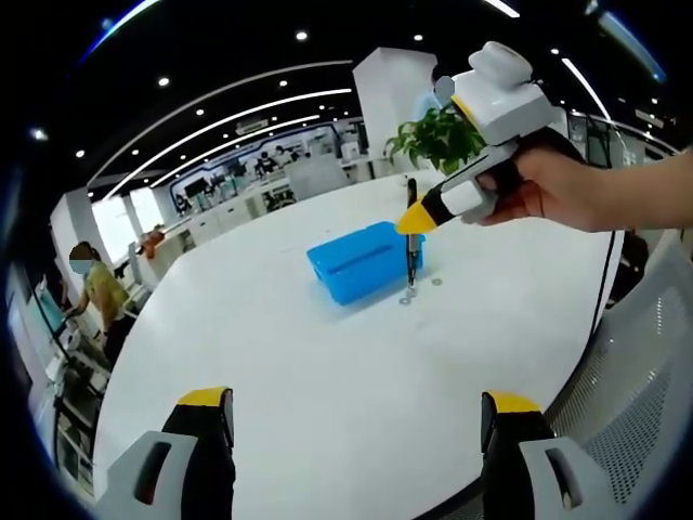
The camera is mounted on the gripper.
How far back from the lens is the spot at (492, 308)?
Options: 26.1 centimetres | 14.1 centimetres
26.1 centimetres
Distance from camera to the potted plant seen at (439, 135): does it exceed 20 centimetres?
Options: No | Yes
Yes
Depth estimate for the spot at (461, 163), please.
Options: 212.9 centimetres | 57.7 centimetres | 408.9 centimetres | 110.8 centimetres
57.7 centimetres
